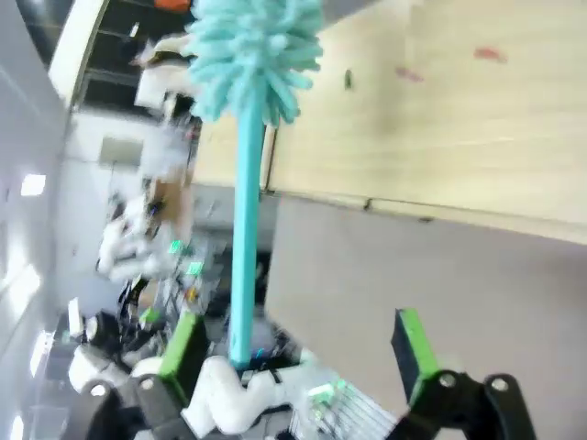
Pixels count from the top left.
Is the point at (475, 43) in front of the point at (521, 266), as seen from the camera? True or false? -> True
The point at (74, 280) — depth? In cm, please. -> 480.8
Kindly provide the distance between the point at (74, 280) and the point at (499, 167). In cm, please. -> 613.6
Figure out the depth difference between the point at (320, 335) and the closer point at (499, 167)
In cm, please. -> 68.4
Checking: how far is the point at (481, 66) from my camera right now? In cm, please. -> 17.4
